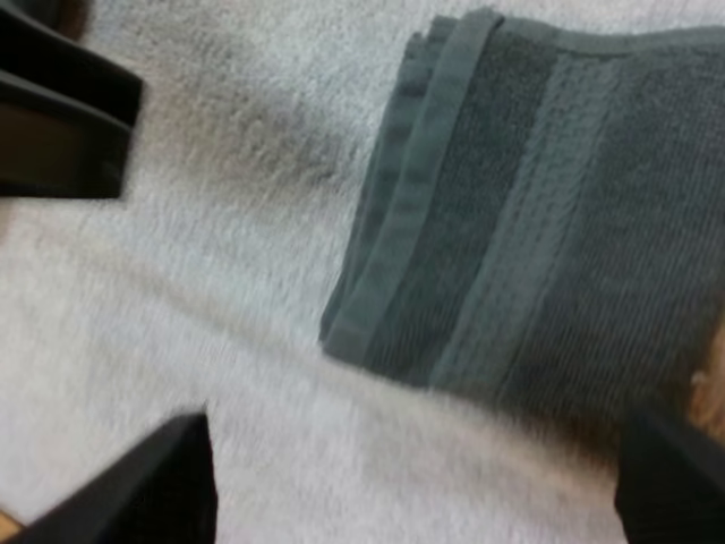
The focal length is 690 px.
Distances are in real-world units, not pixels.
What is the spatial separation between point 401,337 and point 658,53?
0.489ft

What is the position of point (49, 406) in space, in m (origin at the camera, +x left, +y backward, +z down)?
(0.177, -0.383, 0.068)

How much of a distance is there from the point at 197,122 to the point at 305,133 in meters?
0.066

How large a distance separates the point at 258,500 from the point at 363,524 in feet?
0.176

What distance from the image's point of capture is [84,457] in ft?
1.211

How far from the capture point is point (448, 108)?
11.52 inches

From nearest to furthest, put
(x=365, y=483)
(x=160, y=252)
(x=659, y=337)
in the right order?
(x=659, y=337) → (x=365, y=483) → (x=160, y=252)

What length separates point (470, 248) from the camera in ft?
0.934

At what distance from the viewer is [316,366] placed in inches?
12.48

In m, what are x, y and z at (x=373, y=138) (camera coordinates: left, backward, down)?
(-0.001, -0.316, -0.066)

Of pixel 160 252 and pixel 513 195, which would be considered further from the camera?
pixel 160 252

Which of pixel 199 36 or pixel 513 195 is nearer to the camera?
pixel 513 195

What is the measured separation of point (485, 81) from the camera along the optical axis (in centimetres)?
28.7

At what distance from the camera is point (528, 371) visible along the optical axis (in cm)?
27.0

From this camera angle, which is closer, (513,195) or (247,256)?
(513,195)

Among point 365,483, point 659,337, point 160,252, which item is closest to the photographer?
point 659,337

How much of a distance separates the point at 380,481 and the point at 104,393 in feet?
0.534

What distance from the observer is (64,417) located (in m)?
0.378

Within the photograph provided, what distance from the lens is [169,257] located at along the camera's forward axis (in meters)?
0.359

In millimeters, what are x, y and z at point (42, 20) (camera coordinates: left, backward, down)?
(187, -397, -150)

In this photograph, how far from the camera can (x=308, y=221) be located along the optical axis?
326mm

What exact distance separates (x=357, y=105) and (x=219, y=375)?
146 mm

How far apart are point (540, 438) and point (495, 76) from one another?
14.8 centimetres
